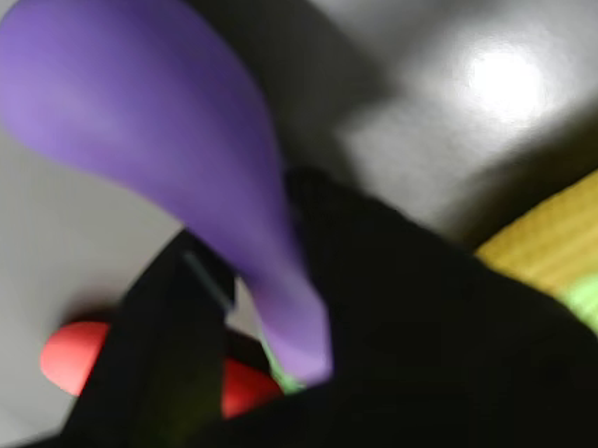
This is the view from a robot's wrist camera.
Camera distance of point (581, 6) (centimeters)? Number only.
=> 9.8
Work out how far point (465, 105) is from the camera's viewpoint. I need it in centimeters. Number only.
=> 11.6
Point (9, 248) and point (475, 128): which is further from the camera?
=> point (9, 248)
